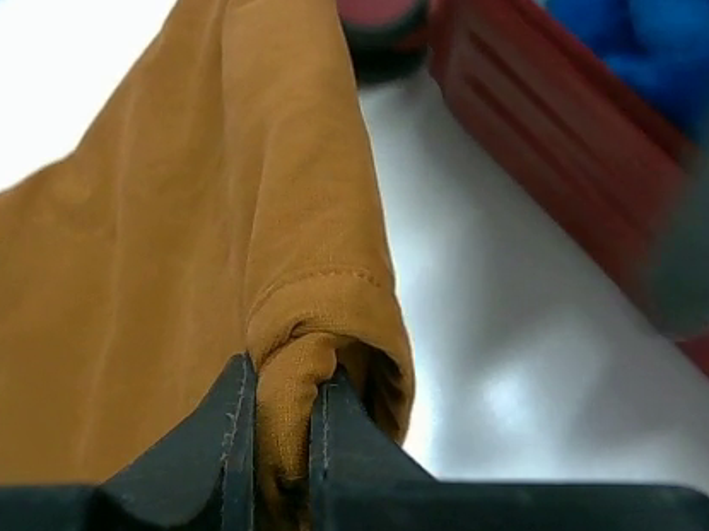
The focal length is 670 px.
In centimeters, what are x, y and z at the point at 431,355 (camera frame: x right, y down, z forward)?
(3.5, 4.1, 30.4)

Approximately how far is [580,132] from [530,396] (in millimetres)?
118

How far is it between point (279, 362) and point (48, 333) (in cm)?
21.6

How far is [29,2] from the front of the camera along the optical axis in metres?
0.381

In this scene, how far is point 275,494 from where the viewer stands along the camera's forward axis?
109 millimetres

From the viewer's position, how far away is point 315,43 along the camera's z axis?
0.200m

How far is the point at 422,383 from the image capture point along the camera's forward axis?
0.983ft

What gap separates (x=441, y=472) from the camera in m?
0.286

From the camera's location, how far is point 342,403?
113 mm

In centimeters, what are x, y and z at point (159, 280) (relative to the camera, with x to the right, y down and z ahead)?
(-8.3, 0.7, 28.1)

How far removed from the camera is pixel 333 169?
6.28 inches

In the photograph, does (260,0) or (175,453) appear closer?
(175,453)

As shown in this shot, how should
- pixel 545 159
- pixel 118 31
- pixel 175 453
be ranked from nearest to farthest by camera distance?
pixel 175 453 → pixel 545 159 → pixel 118 31

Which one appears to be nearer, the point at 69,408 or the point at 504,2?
the point at 504,2

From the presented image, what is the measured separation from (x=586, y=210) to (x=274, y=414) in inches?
8.12

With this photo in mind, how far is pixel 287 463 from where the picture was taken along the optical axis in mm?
112

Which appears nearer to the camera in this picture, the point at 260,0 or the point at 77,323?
the point at 260,0

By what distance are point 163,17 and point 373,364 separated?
1.011 feet

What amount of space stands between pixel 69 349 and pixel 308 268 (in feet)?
0.657

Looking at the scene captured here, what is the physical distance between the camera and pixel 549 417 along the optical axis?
0.294 metres

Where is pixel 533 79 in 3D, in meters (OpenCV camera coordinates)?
(0.065, -0.068, 0.249)

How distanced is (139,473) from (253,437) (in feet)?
0.078

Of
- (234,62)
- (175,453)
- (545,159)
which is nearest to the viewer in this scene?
(175,453)
